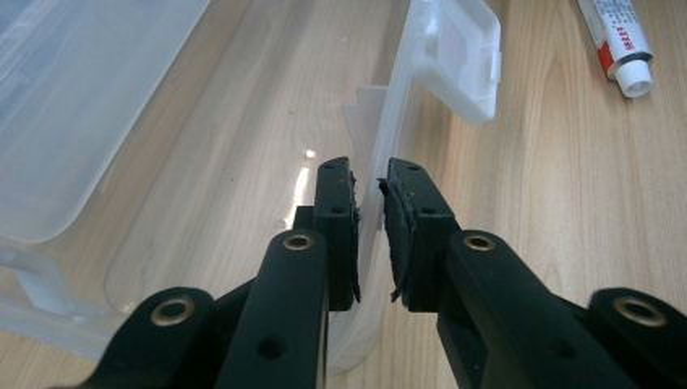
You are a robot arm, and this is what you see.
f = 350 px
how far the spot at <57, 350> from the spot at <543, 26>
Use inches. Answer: 15.0 inches
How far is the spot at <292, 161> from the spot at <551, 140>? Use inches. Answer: 6.4 inches
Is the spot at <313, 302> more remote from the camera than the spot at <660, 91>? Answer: No
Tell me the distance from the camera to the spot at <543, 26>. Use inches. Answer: 9.9 inches
